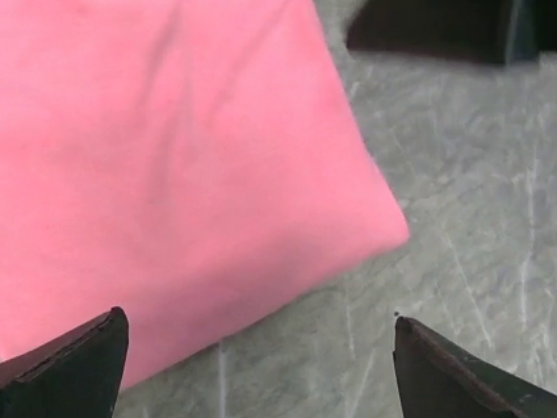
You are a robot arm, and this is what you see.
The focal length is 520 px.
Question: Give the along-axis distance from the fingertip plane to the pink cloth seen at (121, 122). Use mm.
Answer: Roughly 122 mm.

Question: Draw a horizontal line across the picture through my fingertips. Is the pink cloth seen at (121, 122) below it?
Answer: No.

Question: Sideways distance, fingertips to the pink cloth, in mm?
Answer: Left by 70 mm.

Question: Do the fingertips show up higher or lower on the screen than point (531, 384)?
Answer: Higher.

